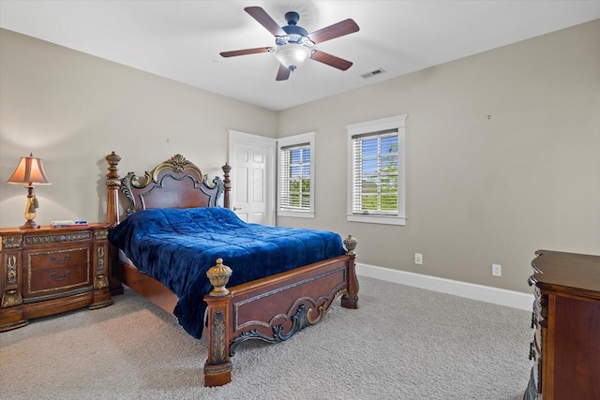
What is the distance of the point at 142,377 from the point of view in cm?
184

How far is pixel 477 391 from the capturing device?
1739 millimetres

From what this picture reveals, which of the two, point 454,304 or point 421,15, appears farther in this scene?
point 454,304

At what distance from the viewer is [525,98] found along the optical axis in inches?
120

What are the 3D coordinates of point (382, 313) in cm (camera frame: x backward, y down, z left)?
(-288, 112, -81)

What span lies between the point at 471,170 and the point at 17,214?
16.1 feet

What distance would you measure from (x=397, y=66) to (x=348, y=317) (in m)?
3.03

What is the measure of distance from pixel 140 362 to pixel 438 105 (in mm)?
4001

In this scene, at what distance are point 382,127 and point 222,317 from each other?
10.9 ft

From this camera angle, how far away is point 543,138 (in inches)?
116

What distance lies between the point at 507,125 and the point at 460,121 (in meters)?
0.48

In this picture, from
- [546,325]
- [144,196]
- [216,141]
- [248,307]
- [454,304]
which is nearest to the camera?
[546,325]

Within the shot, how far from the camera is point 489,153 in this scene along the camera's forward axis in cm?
326

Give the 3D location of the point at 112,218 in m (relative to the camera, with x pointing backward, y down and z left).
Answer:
(-3.36, 0.22, 2.16)

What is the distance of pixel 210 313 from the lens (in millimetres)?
1816

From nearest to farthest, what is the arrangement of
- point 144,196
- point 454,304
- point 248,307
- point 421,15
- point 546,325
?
1. point 546,325
2. point 248,307
3. point 421,15
4. point 454,304
5. point 144,196

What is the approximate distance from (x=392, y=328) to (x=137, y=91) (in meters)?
4.04

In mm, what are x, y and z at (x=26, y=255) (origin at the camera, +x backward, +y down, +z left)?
(-2641, 500, 2469)

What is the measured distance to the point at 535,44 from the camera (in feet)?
9.80

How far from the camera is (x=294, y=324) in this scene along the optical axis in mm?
2373

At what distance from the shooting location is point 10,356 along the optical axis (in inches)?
82.1

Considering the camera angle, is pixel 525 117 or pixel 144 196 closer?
pixel 525 117
